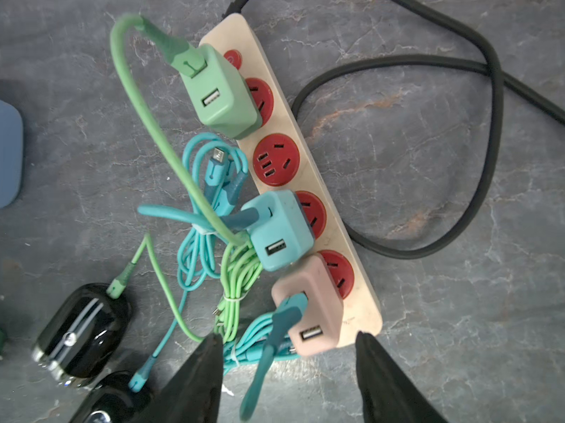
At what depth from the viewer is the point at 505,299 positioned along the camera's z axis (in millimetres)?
189

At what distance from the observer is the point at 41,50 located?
0.240m

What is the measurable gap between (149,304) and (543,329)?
0.335 meters

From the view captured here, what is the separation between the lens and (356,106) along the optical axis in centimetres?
20.8

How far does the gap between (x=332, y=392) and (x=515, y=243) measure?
0.192 m

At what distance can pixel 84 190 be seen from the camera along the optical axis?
230 millimetres

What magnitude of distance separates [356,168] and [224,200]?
119 mm

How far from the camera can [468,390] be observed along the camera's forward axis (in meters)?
0.190

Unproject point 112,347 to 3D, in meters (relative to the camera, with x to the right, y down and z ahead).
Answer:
(-0.140, 0.105, 0.201)

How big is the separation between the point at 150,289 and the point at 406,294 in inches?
8.95

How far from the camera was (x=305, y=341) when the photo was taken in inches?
4.96

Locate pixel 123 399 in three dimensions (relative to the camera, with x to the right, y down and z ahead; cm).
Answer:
(-12.6, 13.9, 19.2)

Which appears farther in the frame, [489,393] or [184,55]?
[489,393]

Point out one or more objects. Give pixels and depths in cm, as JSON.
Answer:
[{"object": "power strip", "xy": [363, 314], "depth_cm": 16.7}, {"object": "pink charger", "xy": [310, 304], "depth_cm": 12.4}]

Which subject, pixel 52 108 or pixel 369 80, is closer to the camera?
pixel 369 80

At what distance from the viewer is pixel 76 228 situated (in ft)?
0.755

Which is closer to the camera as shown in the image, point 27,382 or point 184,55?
point 184,55

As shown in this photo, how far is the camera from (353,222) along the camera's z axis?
0.670 feet
